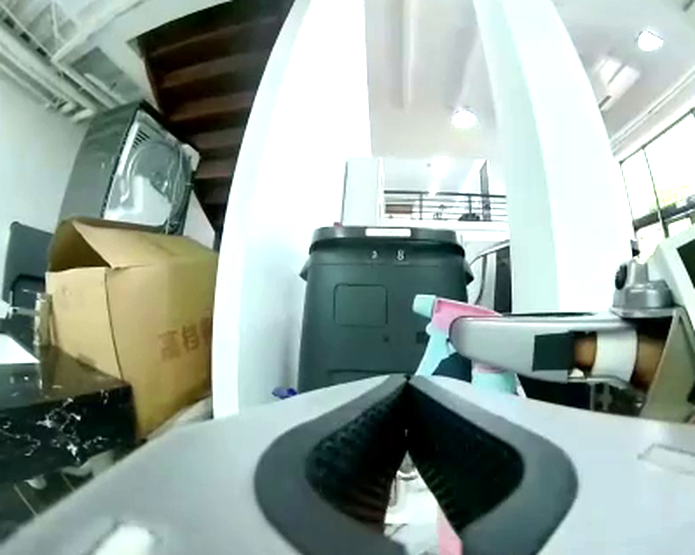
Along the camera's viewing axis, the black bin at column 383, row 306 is 766 millimetres out.
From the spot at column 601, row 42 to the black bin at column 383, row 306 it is 5812 millimetres.
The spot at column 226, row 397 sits 757 millimetres from the camera.
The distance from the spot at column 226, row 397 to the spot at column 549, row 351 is 860 millimetres.
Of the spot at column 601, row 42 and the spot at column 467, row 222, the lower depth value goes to the spot at column 601, row 42.
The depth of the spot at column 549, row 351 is 109 millimetres.
